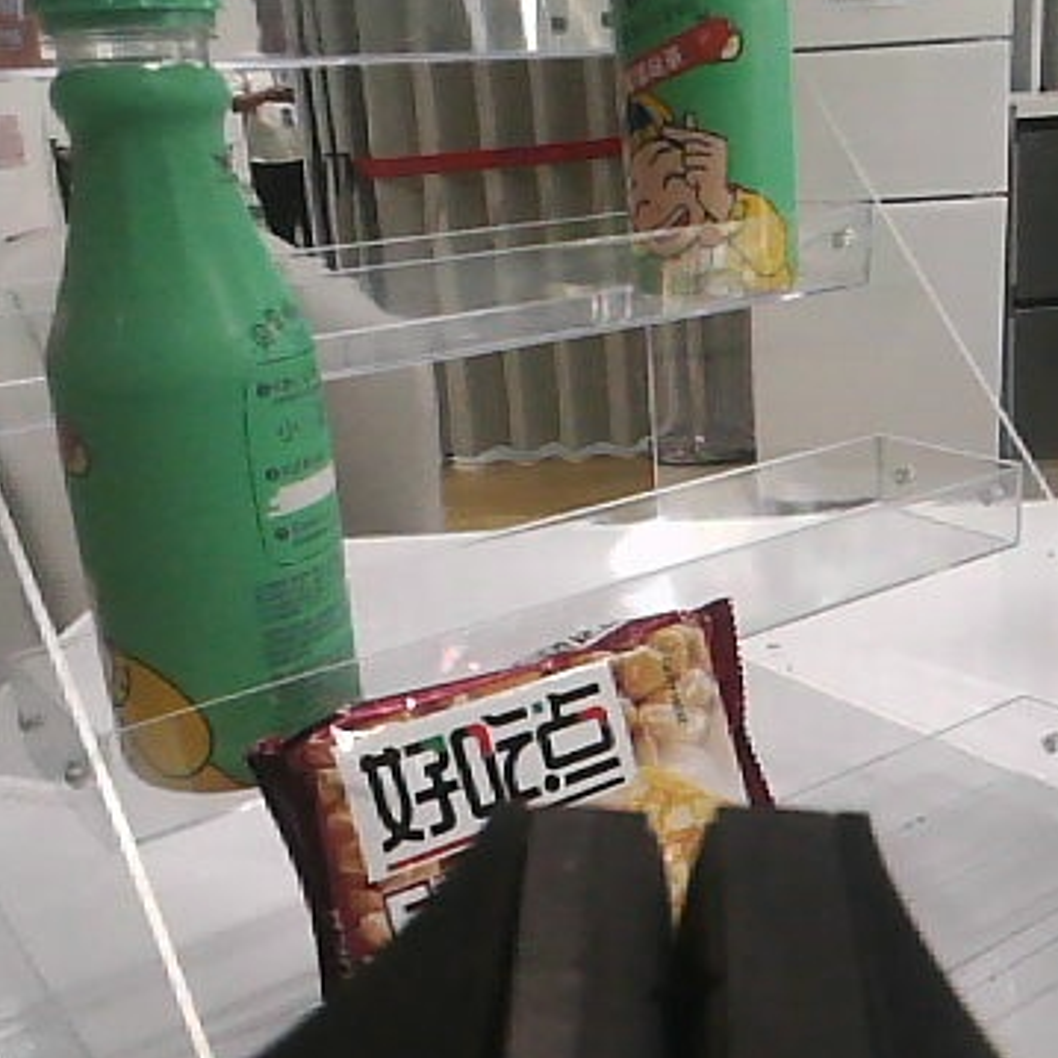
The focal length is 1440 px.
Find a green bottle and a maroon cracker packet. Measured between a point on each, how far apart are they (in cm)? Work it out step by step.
Green bottle: pixel (190, 440), depth: about 35.0 cm
Maroon cracker packet: pixel (529, 782), depth: about 37.0 cm
Offset in the image plane: about 11.7 cm
Depth offset = 37.0 - 35.0 = 2.0 cm
Distance = sqrt(offset in the image plane^2 + depth offset^2) = sqrt(11.7^2 + 2.0^2) = 11.9 cm
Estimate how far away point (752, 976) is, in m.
0.088
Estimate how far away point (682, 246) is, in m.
0.519
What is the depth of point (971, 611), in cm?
75.5
